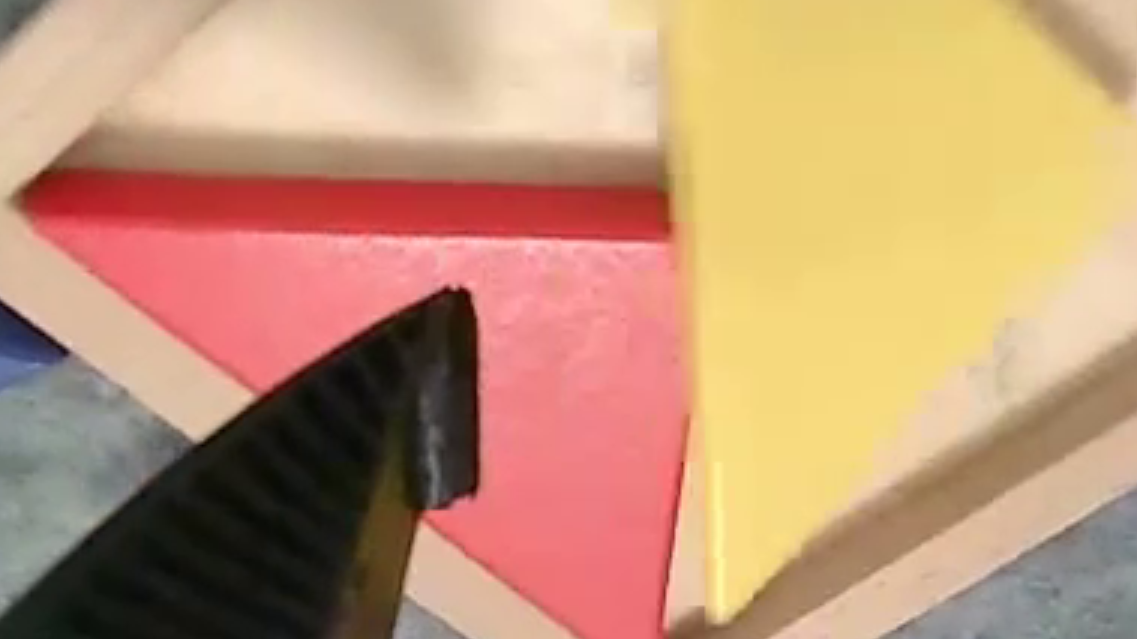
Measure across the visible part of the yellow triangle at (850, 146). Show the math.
Physical span ≈ 4.8 cm
Opposite edges: (670, 162), (1130, 122)
Span in the image = √((1130 - 670)² + (162 - 122)²) = 462 px
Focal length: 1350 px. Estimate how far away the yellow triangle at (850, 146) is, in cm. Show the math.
Depth = focal length × physical span / span in the image = 1350 × 4.8 / 462 = 14.0 cm
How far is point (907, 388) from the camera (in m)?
0.152
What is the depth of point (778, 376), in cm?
14.7
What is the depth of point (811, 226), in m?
0.140
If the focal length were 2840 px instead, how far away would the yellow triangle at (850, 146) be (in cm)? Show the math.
Depth = focal length × physical span / span in the image = 2840 × 4.8 / 462 = 29.5 cm
